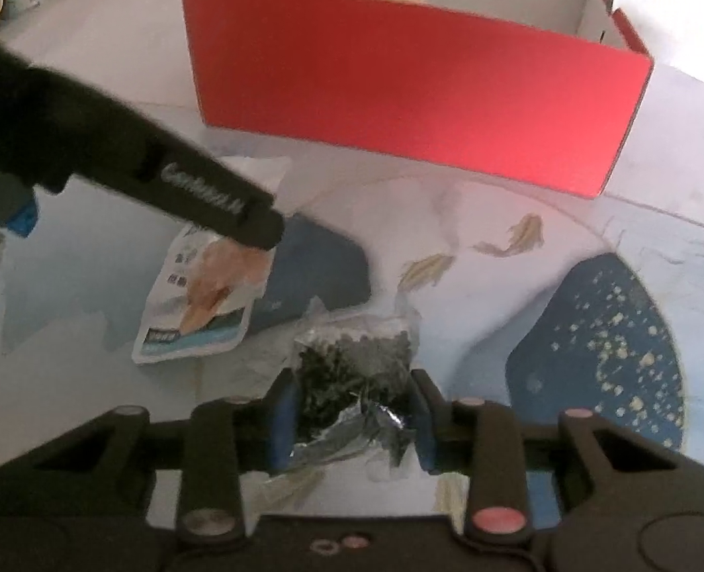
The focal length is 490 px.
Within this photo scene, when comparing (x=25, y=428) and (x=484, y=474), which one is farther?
(x=25, y=428)

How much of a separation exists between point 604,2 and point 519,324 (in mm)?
255

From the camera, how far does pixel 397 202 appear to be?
0.288 m

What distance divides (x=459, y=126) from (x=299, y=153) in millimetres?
105

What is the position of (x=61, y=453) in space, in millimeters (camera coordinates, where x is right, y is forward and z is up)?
(-50, 70, -29)

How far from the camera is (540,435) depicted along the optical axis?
8.7cm

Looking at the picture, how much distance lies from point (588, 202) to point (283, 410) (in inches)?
10.52

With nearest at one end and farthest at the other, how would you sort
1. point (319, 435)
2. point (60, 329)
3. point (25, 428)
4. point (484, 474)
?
point (484, 474) → point (319, 435) → point (25, 428) → point (60, 329)

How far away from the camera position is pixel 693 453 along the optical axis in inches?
7.53

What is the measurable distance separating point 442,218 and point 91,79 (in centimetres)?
35.0

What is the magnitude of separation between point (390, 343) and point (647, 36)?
1234 mm

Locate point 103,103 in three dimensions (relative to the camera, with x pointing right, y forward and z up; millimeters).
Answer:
(-58, 98, 42)

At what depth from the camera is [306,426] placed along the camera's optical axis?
12.9 centimetres

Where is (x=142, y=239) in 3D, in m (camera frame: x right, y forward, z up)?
(-0.121, 0.267, 0.026)

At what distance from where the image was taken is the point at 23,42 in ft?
1.528

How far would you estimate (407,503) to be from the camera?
18.5 cm

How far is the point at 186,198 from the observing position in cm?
12.0

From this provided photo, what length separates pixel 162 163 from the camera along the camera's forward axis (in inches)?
4.40

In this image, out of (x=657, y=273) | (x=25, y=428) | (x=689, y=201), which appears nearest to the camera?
(x=25, y=428)

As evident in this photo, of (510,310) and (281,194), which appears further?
(281,194)

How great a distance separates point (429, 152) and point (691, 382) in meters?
0.211

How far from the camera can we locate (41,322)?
229 mm

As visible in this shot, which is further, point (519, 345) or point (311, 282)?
point (311, 282)
